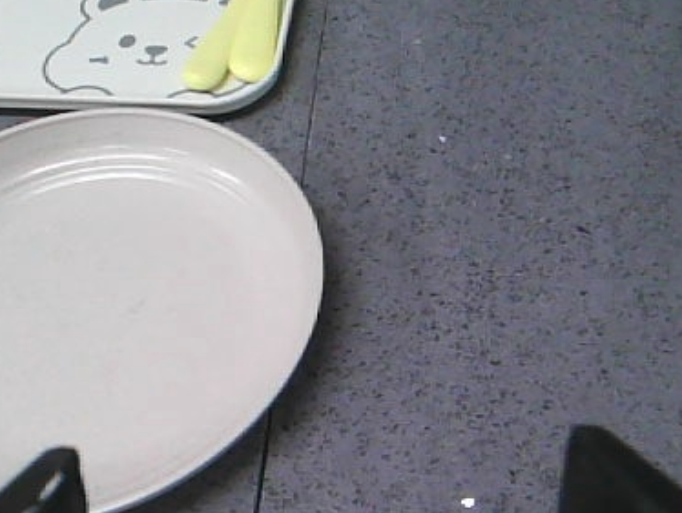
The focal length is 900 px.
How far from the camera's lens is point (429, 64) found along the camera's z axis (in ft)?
1.50

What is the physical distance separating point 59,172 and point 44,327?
0.08 meters

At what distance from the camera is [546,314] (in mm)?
356

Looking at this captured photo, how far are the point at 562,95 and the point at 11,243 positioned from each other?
0.27m

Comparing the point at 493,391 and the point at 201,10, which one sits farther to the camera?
the point at 201,10

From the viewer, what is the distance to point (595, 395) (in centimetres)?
33.3

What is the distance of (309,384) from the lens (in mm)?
342

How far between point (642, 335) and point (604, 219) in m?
0.06

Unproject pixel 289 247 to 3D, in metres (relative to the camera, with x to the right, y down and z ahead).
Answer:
(-0.021, -0.004, 0.365)

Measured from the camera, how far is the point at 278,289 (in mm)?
358

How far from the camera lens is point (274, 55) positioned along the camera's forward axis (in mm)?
449

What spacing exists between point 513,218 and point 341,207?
75 mm

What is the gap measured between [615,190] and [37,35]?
31.3cm

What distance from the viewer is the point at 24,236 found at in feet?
1.30

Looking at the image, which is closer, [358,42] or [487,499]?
[487,499]

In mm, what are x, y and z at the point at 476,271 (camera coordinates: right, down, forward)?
(56, 6, 372)

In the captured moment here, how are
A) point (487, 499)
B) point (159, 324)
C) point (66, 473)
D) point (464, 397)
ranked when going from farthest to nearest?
point (159, 324)
point (464, 397)
point (487, 499)
point (66, 473)

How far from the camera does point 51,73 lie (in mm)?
466

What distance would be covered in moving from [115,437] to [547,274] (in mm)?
182

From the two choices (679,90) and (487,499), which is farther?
(679,90)

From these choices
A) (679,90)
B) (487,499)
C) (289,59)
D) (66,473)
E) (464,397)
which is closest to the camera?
(66,473)

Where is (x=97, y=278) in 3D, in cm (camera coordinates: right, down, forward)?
(-10.4, 0.9, 38.0)

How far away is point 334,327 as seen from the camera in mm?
358
